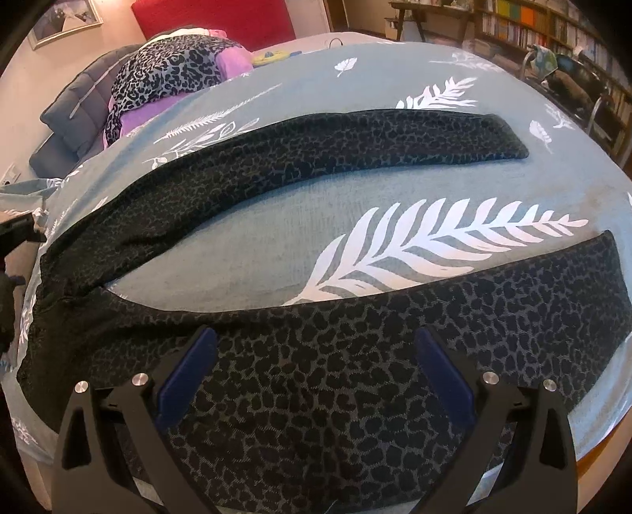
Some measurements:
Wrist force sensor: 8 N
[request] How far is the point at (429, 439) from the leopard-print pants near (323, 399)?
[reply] 6.7 cm
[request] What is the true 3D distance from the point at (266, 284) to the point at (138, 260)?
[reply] 17.7 cm
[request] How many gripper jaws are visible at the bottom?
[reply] Two.
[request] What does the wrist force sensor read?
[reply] 8 N
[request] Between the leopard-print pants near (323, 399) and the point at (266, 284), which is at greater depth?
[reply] the point at (266, 284)
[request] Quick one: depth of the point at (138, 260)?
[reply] 23.4 cm
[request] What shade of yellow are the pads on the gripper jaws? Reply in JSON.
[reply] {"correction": "The pads are not yellow; they are dark blue."}
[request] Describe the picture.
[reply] A dark leopard-print garment lies spread out on a bed with a blue-grey leaf-patterned sheet, with gripper jaws in front and bookshelves in the background.
